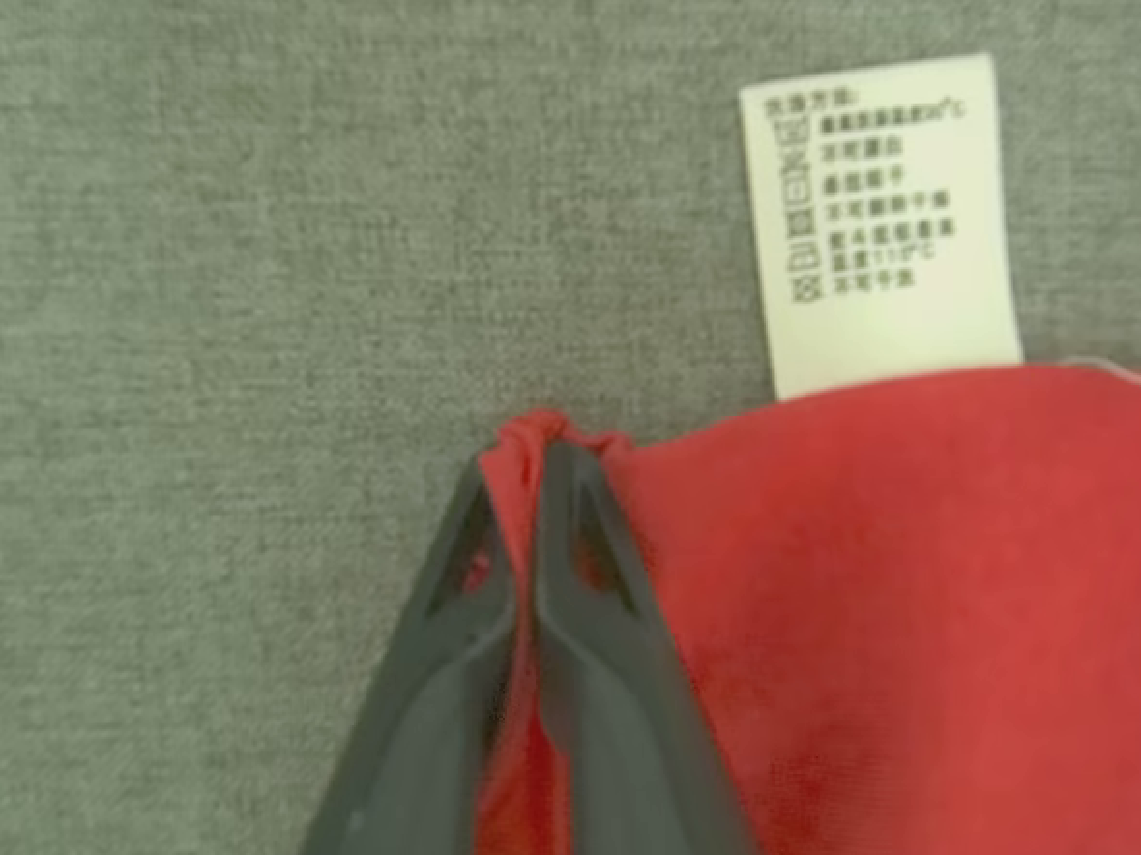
(1) How wide do my fingers need to spread to hold the white care label at [869, 142]?
A) 25 millimeters
B) 77 millimeters
C) 44 millimeters
Solution: A
(2) what is distance of the white care label at [869, 142] to the camera
A) 44 millimeters
B) 31 millimeters
C) 63 millimeters
D) 90 millimeters
Solution: D
